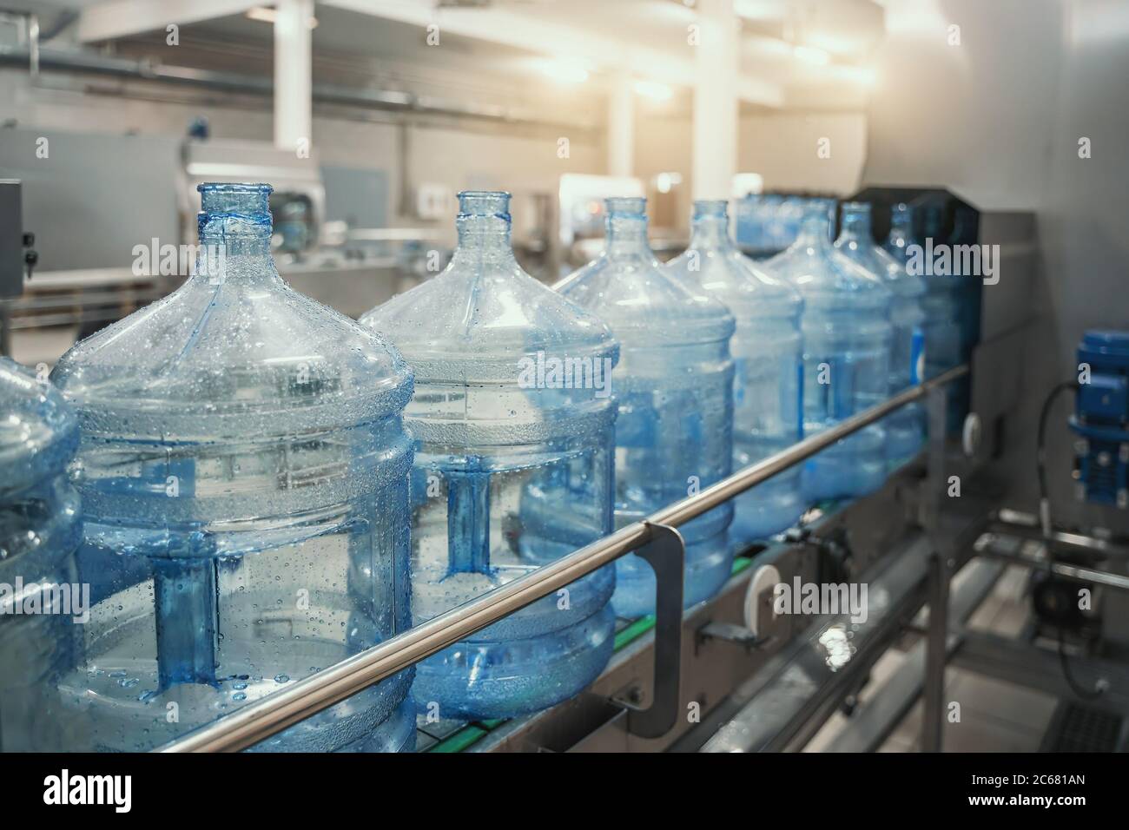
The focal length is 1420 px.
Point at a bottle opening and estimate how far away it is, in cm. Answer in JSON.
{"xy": [236, 199], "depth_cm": 110.0}
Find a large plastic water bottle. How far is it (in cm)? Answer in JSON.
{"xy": [237, 500], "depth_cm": 110.8}
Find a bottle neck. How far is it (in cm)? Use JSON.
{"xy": [235, 235], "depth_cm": 113.1}
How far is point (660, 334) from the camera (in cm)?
164.3
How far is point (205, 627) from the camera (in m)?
1.150
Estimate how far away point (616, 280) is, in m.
1.639
